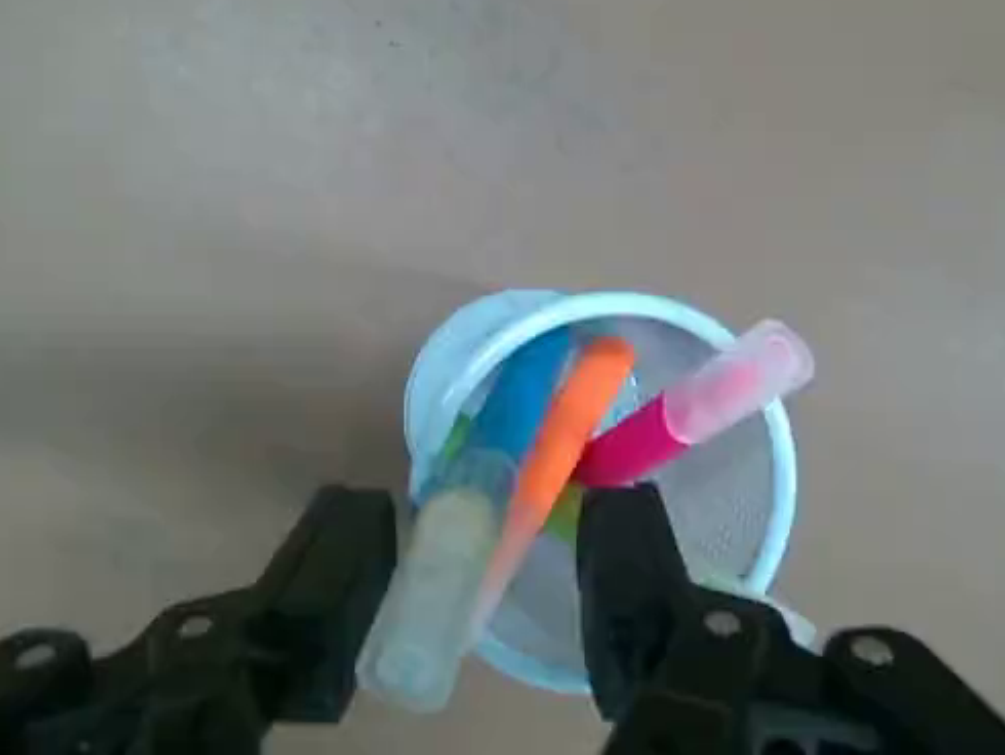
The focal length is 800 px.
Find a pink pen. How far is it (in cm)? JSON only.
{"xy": [766, 366], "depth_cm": 18.7}
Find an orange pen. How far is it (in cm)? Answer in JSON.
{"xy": [597, 376], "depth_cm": 19.3}
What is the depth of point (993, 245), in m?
0.313
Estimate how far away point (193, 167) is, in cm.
24.1
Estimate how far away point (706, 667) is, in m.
0.092
